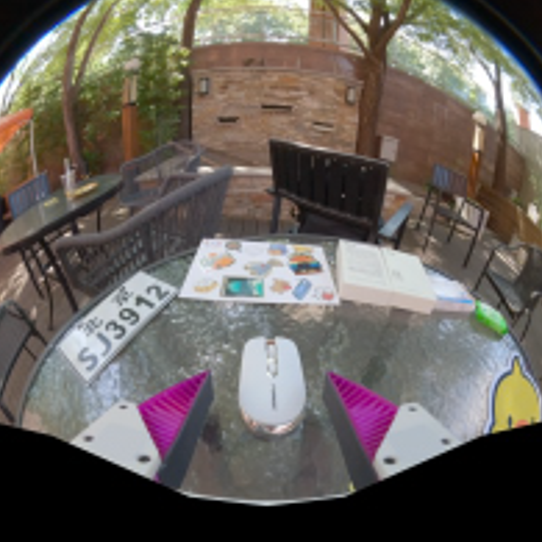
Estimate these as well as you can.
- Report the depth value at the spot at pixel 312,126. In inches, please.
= 128.5
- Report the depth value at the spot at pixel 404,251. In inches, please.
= 77.3
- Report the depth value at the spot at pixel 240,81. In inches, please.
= 110.5
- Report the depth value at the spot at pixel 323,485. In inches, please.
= 5.2
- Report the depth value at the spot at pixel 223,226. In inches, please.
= 81.7
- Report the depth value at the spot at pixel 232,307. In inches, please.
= 11.6
